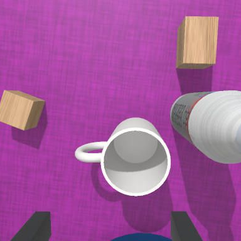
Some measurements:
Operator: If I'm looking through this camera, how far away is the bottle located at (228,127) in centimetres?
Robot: 16.2 cm
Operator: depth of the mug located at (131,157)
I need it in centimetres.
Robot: 34.0 cm
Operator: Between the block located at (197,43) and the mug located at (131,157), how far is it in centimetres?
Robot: 17.4 cm
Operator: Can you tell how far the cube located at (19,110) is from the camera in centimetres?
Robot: 30.6 cm
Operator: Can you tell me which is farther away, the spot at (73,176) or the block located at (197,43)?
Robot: the spot at (73,176)
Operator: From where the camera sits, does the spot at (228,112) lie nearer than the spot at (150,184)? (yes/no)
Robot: yes
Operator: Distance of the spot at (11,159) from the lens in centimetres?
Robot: 35.6 cm
